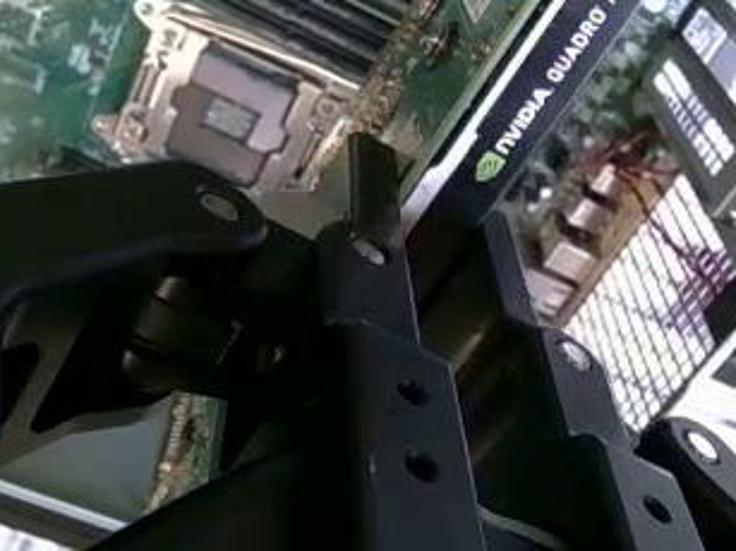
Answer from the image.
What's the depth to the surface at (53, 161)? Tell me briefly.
The depth is 40.7 cm.
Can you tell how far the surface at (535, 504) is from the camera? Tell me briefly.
That's 10.1 cm.
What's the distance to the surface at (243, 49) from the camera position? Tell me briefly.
Its depth is about 37.5 cm.
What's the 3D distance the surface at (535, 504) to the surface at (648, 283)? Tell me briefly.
Best guess: 26.4 cm.
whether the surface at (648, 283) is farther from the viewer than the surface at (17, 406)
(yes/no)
Yes
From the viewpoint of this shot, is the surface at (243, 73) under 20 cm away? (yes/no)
No
